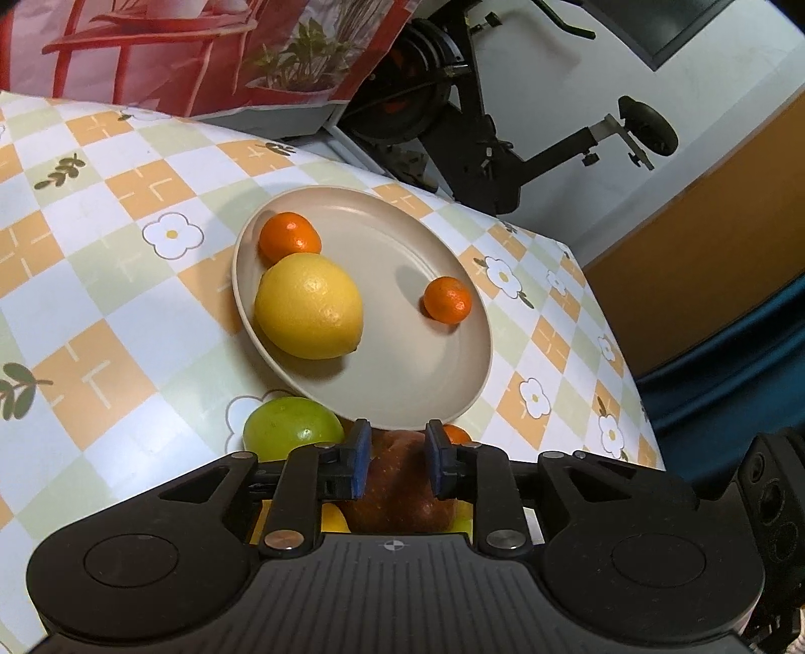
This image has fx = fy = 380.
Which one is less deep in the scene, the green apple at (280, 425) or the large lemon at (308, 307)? The green apple, it seems.
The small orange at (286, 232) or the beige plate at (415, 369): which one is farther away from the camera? The beige plate.
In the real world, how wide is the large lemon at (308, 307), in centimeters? That'd be about 5.7 centimeters.
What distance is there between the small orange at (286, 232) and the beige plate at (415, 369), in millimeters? Just about 126 millimeters.
